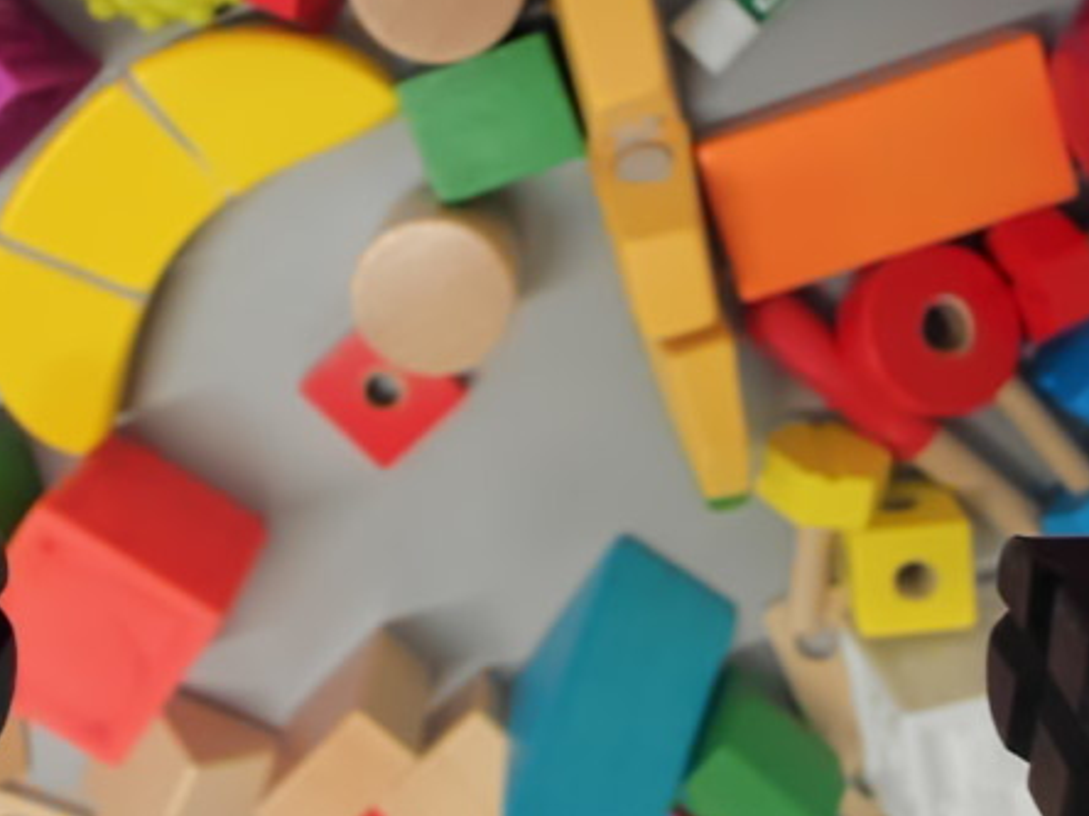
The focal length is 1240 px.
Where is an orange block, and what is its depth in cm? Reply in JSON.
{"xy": [913, 155], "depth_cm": 32.2}
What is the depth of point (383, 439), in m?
0.357
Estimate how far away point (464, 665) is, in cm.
38.1
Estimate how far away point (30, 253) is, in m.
0.322
